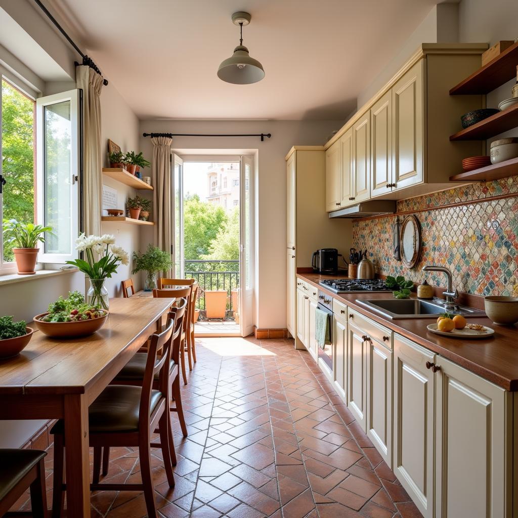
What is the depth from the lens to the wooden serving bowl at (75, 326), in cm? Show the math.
Edges: (33, 320), (108, 316)
Physical span across the line of sight ≈ 35.5 cm
Span in pixels = √((108 - 33)² + (320 - 316)²) = 75 px
Focal length ≈ 390 px
Distance = focal length × physical span / span in pixels = 390 × 35.5 / 75 = 184.6 cm
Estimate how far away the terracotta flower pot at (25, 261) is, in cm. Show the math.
Edges: (25, 248), (25, 274)
Physical span across the line of sight ≈ 16.3 cm
Span in pixels = 274 - 248 = 26 px
Distance = focal length × physical span / span in pixels = 390 × 16.3 / 26 = 244.5 cm
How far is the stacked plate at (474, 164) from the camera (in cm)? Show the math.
Edges: (462, 166), (490, 158)
Physical span across the line of sight ≈ 15.2 cm
Span in pixels = √((490 - 462)² + (166 - 158)²) = 29 px
Distance = focal length × physical span / span in pixels = 390 × 15.2 / 29 = 204.4 cm
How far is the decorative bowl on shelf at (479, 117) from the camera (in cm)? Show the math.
Edges: (461, 126), (498, 109)
Physical span across the line of sight ≈ 21.4 cm
Span in pixels = √((498 - 461)² + (126 - 109)²) = 41 px
Distance = focal length × physical span / span in pixels = 390 × 21.4 / 41 = 203.6 cm
